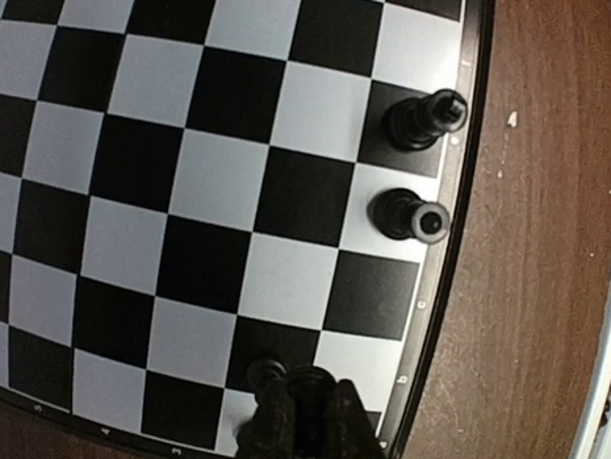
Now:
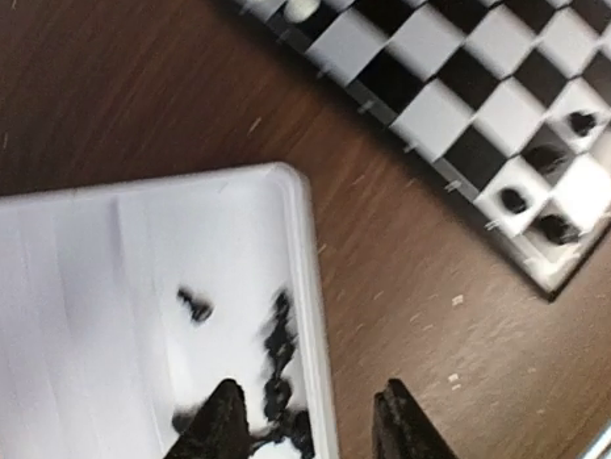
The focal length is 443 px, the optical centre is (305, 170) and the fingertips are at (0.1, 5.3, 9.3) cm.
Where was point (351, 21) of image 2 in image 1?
out of view
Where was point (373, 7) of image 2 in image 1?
out of view
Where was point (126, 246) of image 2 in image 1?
out of view
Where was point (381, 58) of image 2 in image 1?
[17, 339]
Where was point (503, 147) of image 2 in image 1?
[207, 378]
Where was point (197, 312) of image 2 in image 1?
out of view
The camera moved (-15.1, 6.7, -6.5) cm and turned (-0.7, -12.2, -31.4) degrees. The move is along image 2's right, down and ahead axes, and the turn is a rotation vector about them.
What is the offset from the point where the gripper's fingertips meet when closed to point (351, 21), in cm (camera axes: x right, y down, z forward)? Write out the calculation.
In image 1: out of view, so can't triangulate
Depth by eye ≈ 24.5 cm
Right of the camera ≈ 2.6 cm
Down from the camera ≈ -8.6 cm
From the fingertips = (right, down, depth) - fingertips = (2.6, -8.6, 24.5) - (0.1, 5.3, 9.3) = (2.5, -13.9, 15.2) cm
Between the fingers? no
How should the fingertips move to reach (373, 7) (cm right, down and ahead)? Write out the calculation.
In image 1: out of view, so can't triangulate
Depth by eye ≈ 24.4 cm
Right of the camera ≈ 4.0 cm
Down from the camera ≈ -9.5 cm
From the fingertips = (right, down, depth) - fingertips = (4.0, -9.5, 24.4) - (0.1, 5.3, 9.3) = (3.9, -14.8, 15.1) cm
Between the fingers? no
